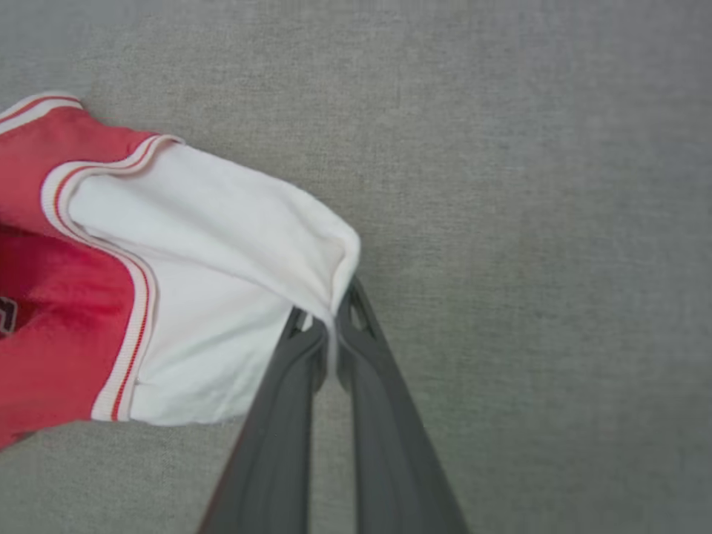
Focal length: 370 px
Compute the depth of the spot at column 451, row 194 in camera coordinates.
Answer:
approximately 0.155 m
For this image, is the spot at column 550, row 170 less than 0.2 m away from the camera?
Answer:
yes
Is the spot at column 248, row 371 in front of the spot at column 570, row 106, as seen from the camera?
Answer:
yes
